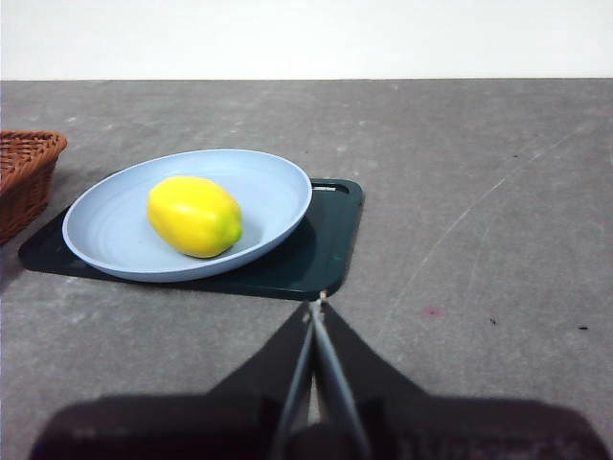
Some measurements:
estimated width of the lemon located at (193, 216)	3 inches.
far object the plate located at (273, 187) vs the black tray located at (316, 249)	The plate.
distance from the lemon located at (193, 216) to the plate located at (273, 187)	4 inches.
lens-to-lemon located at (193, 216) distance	12 inches.
